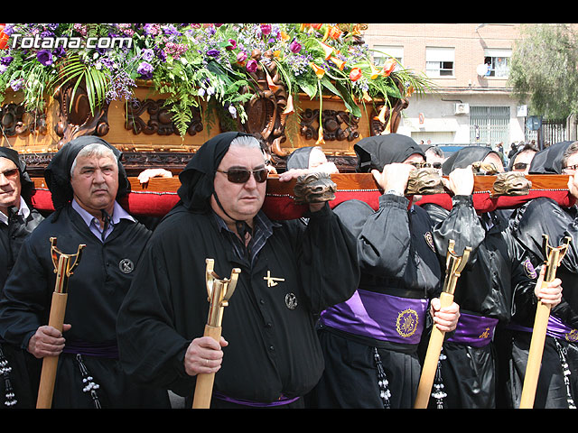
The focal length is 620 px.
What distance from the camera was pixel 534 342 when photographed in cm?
325

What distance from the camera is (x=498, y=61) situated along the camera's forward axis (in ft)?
86.2

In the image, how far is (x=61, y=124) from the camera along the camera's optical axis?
3641mm

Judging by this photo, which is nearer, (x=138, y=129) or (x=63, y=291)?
(x=63, y=291)

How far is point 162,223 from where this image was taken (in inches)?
98.3

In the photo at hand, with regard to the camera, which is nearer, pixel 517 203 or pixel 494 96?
pixel 517 203

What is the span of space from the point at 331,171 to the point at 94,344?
1.61m

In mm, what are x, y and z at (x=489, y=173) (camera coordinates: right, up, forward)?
(1190, 254, 3697)

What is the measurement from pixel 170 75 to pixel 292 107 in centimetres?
86

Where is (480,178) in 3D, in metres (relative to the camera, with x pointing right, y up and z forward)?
(1.06, 0.21, 3.43)

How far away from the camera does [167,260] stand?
7.74 feet

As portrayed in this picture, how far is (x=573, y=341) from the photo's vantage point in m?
3.71

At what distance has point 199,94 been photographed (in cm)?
368

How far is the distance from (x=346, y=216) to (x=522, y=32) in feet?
78.1

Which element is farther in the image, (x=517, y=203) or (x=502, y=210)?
(x=502, y=210)

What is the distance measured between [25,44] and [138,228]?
1499 millimetres

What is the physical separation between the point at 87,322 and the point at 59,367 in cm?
25

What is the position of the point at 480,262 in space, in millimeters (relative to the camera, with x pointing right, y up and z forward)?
(1054, -257, 3443)

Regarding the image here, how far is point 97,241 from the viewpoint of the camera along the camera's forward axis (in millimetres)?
3041

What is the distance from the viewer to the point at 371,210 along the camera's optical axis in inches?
127

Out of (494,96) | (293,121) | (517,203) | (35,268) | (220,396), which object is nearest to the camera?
(220,396)

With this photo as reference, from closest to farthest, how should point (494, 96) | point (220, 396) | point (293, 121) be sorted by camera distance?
1. point (220, 396)
2. point (293, 121)
3. point (494, 96)

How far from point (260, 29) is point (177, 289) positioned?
91.4 inches
